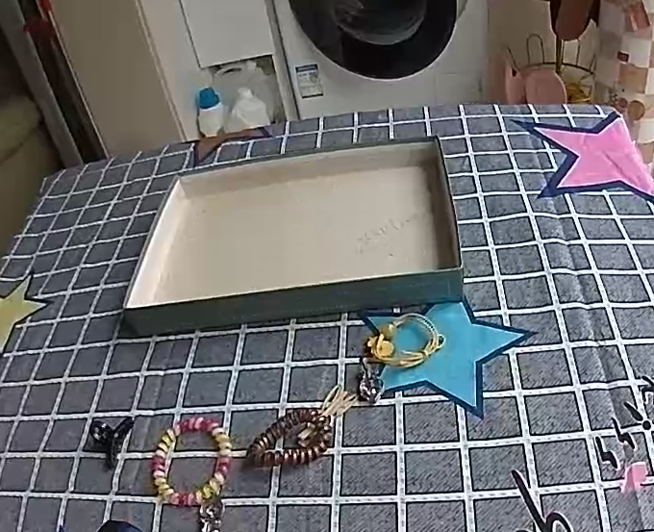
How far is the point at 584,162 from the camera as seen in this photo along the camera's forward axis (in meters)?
0.564

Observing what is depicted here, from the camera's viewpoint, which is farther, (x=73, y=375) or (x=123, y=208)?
(x=123, y=208)

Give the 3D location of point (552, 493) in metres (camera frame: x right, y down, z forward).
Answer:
(0.134, 0.134, 0.318)

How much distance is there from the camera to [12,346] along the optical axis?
0.526m

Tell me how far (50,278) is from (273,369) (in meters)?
0.314

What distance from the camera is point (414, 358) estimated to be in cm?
41.7

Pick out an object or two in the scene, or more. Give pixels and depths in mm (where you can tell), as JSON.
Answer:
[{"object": "pastel bead bracelet", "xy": [191, 460]}, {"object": "yellow cord bracelet", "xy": [408, 340]}, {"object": "empty shallow tray", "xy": [297, 306], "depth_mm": 473}, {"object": "black clip", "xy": [107, 436], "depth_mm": 414}]

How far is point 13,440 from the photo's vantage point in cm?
43.5

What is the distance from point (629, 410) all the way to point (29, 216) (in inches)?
28.14

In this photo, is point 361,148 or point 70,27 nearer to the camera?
point 361,148

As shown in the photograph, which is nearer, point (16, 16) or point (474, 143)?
point (474, 143)

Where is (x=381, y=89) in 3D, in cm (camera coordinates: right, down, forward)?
(14.9, -52.0, 169.0)

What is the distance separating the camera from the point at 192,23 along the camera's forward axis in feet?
5.327

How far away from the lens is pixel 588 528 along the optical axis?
0.970 ft

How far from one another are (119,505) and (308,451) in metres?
0.140

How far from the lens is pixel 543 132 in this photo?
61.7 cm

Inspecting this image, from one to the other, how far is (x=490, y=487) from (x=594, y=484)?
0.066 metres

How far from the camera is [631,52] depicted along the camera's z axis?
3.522ft
